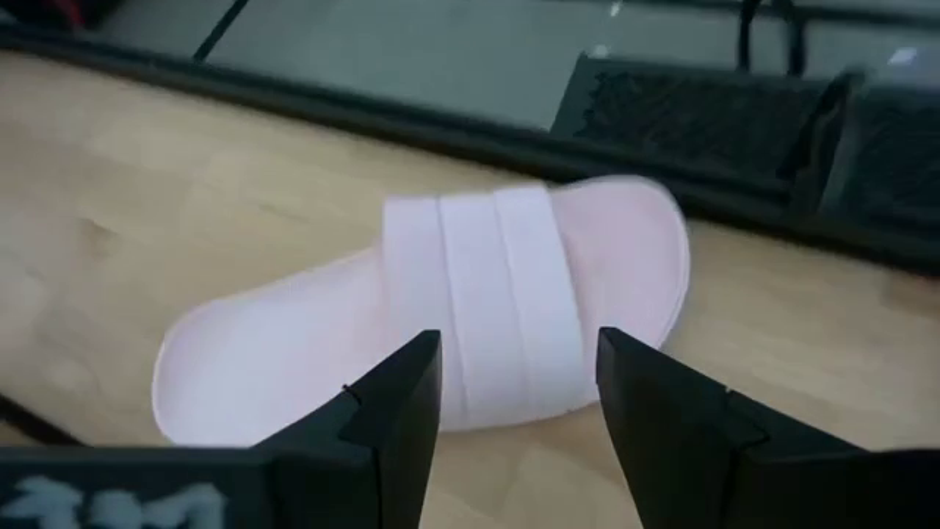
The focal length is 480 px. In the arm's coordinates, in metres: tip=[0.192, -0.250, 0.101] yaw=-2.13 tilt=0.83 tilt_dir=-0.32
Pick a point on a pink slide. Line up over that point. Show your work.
Pink slide: pixel (517, 266)
Going straight down, the gripper lands at: (551, 403)
Offset right in the image ≈ -0.008 m
Offset up in the image ≈ 0.046 m
Image right, in the arm's axes = (cos(yaw), sin(yaw)) = (cos(-2.13), sin(-2.13)) = (-0.531, -0.848)
Image up, in the arm's axes = (-sin(yaw), cos(yaw)) = (0.848, -0.531)
Move = offset right × image right + offset up × image up = -0.008 × (-0.531, -0.848) + 0.046 × (0.848, -0.531) = (0.043, -0.018) m
New position = tip + move = (0.192, -0.250) + (0.043, -0.018) = (0.235, -0.268) m
Distance to move = √(0.043² + (-0.018)²) = 0.047 m
Lined up already (within 0.02 m)? 0.047 ≥ 0.02, so no
